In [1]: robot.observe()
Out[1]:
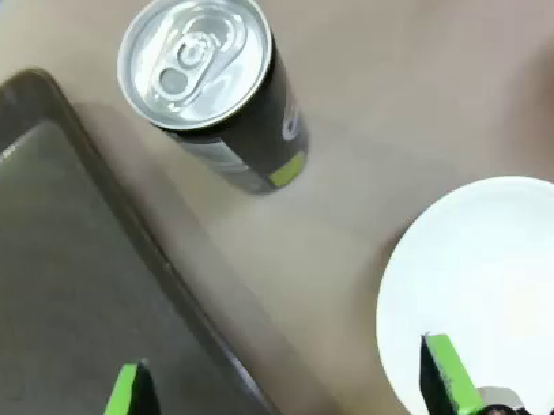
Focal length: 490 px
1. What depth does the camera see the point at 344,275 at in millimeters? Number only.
241
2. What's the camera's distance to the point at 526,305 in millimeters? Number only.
229
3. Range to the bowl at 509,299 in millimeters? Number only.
230
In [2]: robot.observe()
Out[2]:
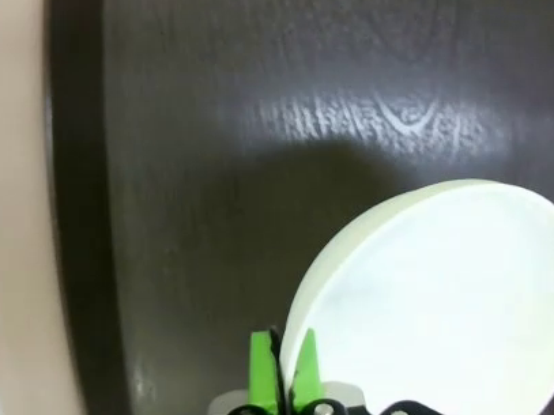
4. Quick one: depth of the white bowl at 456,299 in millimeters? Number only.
153
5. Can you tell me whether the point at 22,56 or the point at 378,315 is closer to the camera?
point at 378,315
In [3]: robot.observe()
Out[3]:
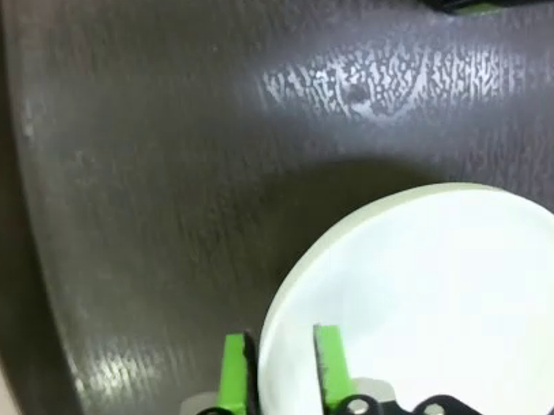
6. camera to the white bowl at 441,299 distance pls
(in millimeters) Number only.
154
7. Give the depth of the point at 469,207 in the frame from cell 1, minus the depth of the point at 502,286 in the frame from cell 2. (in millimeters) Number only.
72
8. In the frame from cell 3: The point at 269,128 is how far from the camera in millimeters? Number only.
163
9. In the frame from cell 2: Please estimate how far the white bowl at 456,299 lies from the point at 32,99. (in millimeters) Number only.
181
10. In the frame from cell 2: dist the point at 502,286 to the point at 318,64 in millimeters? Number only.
119
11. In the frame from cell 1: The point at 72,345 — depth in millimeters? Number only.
232
